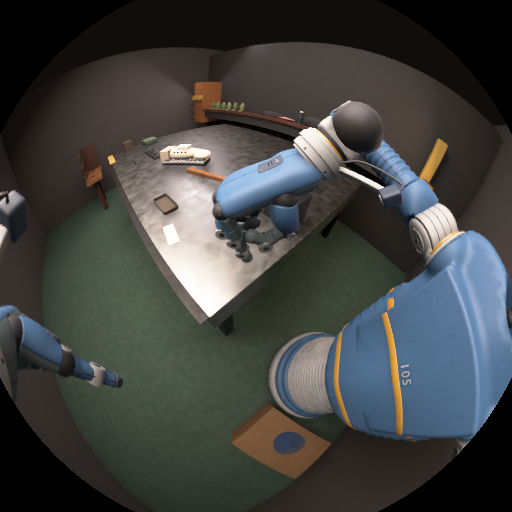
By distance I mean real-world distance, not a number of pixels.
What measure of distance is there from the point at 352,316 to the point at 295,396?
2.920 feet

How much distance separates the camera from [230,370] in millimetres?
923

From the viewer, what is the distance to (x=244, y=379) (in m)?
0.895

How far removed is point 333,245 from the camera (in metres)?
1.713

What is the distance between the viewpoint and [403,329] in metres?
0.257

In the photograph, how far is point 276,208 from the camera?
0.757ft

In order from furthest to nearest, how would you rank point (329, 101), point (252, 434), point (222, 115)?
point (222, 115), point (329, 101), point (252, 434)

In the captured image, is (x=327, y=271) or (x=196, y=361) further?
(x=327, y=271)

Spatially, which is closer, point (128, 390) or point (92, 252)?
point (128, 390)

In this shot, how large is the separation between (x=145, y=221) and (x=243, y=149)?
95.3 centimetres

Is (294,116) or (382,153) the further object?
(294,116)

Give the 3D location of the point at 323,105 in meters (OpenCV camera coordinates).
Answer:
(0.734, -1.637, 1.239)

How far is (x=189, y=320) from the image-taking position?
1094 mm

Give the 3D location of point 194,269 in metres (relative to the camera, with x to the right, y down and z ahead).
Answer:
(-0.177, 0.039, 0.469)

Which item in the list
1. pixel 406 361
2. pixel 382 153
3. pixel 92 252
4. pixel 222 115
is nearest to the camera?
pixel 406 361

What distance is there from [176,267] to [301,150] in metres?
0.438

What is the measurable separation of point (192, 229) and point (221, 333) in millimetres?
805

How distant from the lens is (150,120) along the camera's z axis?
5.894 ft

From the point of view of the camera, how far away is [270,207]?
0.240 m

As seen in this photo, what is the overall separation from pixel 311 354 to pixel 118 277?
161.4cm

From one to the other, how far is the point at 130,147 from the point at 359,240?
9.248 feet

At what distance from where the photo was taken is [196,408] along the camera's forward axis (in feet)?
2.375

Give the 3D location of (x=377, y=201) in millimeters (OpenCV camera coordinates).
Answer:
(1345, -603, 1489)
